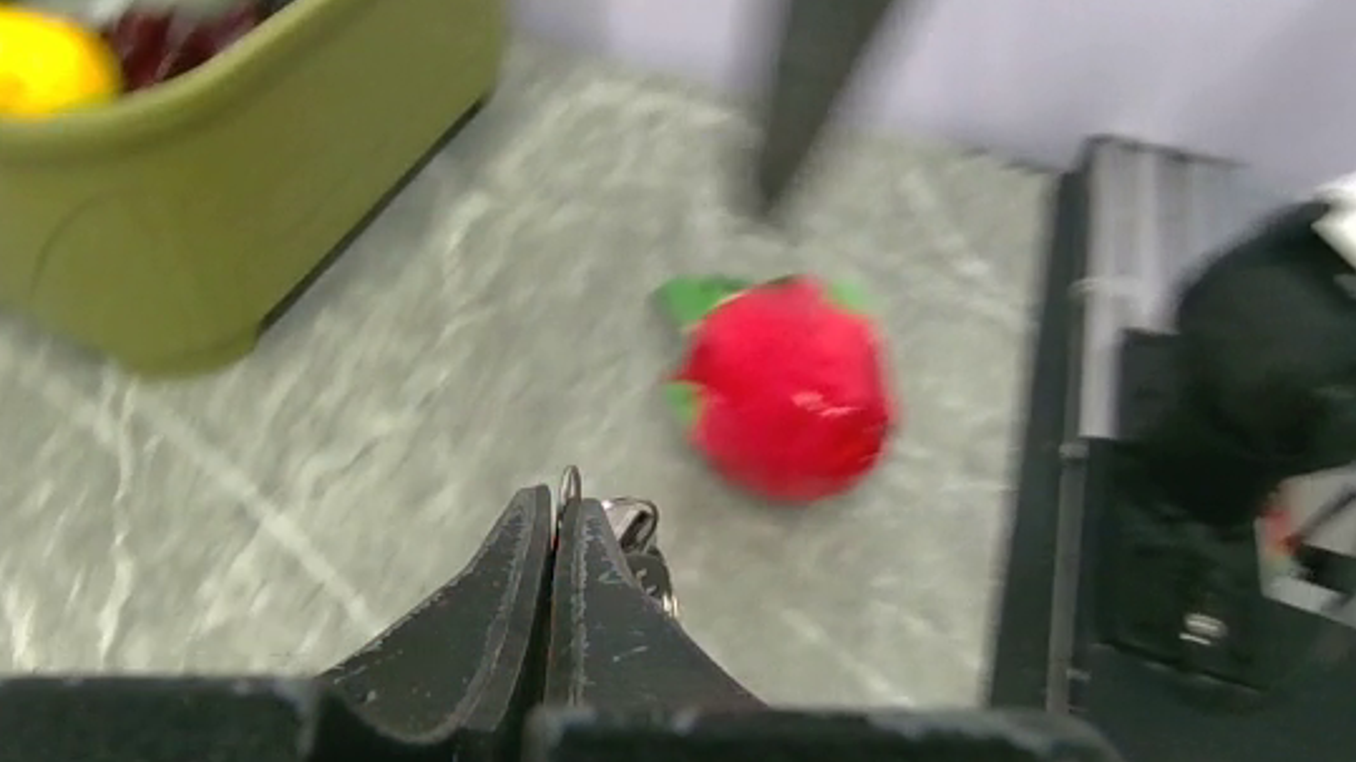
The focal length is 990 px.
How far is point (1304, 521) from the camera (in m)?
0.47
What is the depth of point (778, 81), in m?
0.11
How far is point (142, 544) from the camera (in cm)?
42.7
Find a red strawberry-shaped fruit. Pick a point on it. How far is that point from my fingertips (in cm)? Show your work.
Where the fingertips would meet: at (563, 518), depth ≈ 14.9 cm
Red strawberry-shaped fruit: at (783, 393), depth ≈ 39.2 cm
Ahead = object depth - fingertip depth = 39.2 - 14.9 = 24.3 cm
Right of the fingertips ≈ 7.8 cm
Down from the fingertips ≈ -2.1 cm
Straight-line distance = √(ahead² + right² + down²) = √(24.3² + 7.8² + (-2.1)²) = 25.6 cm
